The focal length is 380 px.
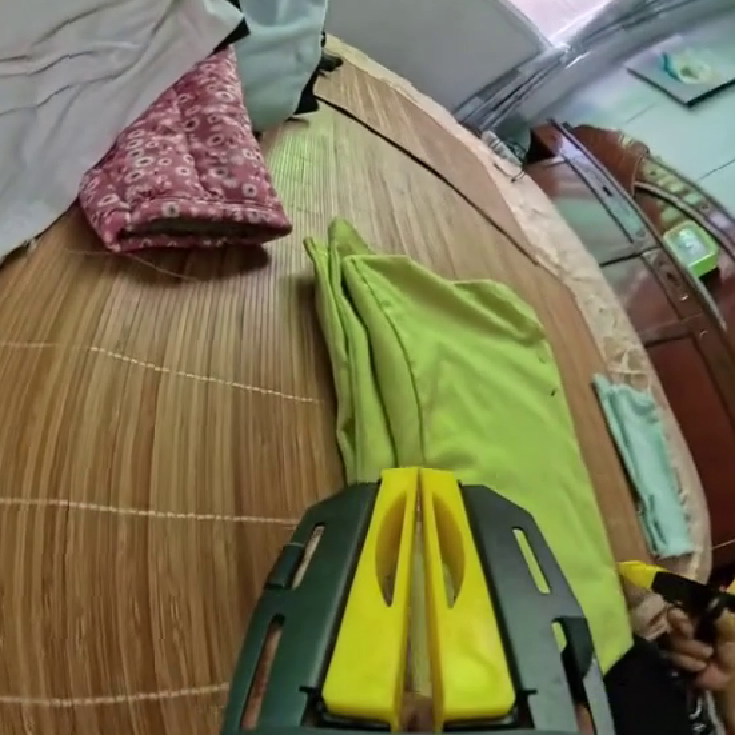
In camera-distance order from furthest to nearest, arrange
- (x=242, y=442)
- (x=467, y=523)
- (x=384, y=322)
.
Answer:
(x=384, y=322) → (x=242, y=442) → (x=467, y=523)

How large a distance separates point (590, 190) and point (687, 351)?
0.96 m

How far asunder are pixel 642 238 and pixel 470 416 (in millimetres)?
1548

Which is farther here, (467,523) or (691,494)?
(691,494)

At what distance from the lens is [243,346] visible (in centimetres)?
24.5

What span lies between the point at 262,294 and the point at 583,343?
0.88 m

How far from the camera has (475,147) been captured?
1543 mm

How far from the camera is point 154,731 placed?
0.287 feet

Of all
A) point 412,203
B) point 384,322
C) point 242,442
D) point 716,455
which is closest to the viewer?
point 242,442

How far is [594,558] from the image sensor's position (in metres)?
0.34

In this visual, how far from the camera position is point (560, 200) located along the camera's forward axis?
161.9 cm

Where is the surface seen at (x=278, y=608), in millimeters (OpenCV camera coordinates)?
(-20, 49, 67)

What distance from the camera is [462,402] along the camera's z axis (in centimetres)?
31.3

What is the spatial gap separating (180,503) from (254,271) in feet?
0.63

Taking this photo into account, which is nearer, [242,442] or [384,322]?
[242,442]

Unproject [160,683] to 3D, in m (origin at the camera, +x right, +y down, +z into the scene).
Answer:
(-0.092, 0.119, 0.104)

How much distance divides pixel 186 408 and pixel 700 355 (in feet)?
4.70

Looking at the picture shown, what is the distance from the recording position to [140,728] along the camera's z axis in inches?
3.37

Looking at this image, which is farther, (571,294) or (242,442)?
(571,294)

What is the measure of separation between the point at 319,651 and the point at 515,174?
2.01 metres

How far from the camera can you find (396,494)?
0.344 feet

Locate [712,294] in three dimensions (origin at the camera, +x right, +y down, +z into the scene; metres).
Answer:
(1.326, -0.407, 1.118)

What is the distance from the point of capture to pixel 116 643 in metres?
0.10
